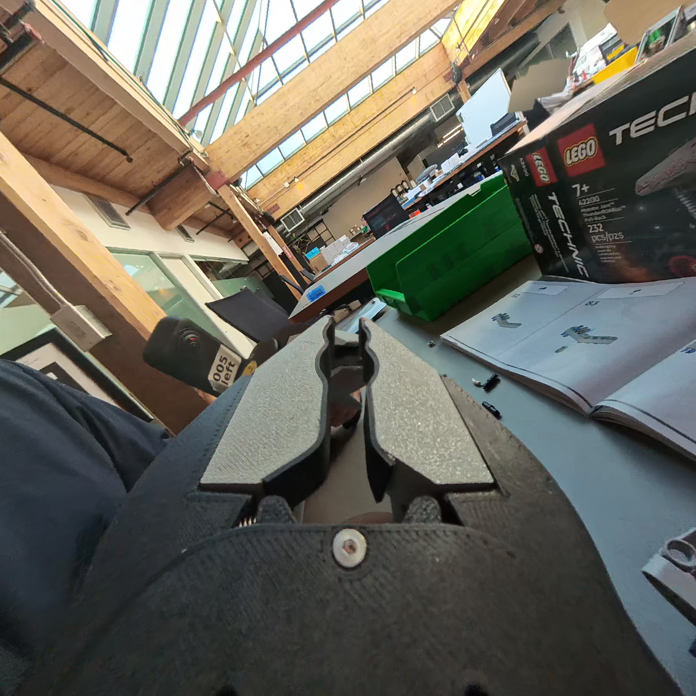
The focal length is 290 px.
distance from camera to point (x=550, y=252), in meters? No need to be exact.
0.31
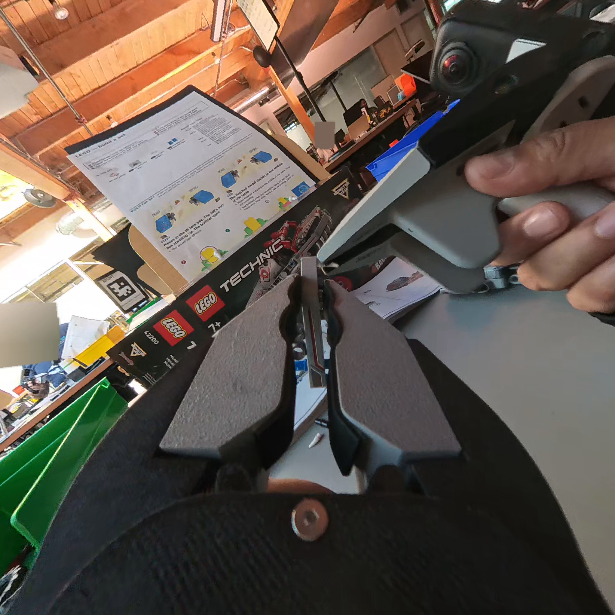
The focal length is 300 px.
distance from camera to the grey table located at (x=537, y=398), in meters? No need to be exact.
0.16
